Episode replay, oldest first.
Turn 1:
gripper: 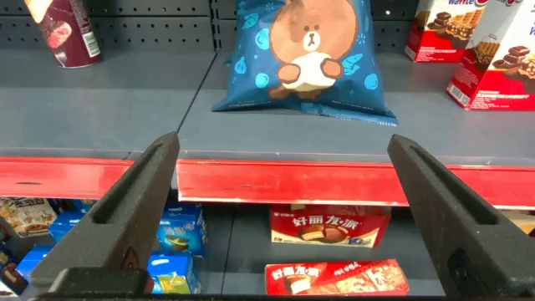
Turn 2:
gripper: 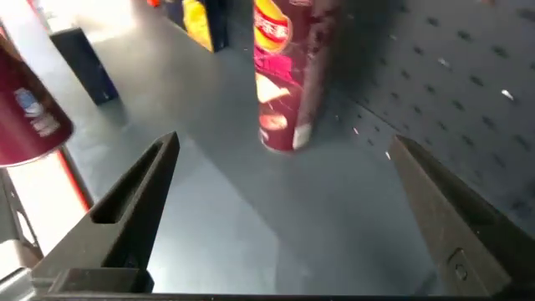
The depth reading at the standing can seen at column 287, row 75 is 0.247 metres.
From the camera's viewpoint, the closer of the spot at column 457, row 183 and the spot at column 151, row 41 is the spot at column 457, row 183.
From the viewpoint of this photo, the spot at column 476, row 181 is 0.248 metres away.
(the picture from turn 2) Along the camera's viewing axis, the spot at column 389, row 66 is 0.255 metres out.
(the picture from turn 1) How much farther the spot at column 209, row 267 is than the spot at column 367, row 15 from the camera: 0.351 metres.
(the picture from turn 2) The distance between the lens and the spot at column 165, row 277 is 0.264 metres.
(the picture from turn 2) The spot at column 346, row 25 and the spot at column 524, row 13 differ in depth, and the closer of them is the spot at column 524, row 13.
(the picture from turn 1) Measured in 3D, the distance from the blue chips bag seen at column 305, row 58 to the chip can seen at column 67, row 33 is 0.363 metres.
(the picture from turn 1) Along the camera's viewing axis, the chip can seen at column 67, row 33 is 0.399 metres out.
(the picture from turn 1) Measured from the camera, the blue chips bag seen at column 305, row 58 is 0.271 metres away.
